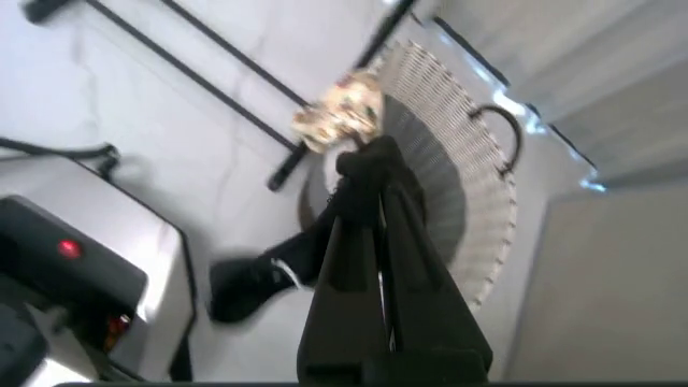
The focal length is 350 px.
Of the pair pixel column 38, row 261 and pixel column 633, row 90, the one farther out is pixel column 633, row 90.
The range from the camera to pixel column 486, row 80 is 56 inches.
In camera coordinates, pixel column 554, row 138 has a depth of 58 inches.
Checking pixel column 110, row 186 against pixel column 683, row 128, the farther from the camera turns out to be pixel column 683, row 128.
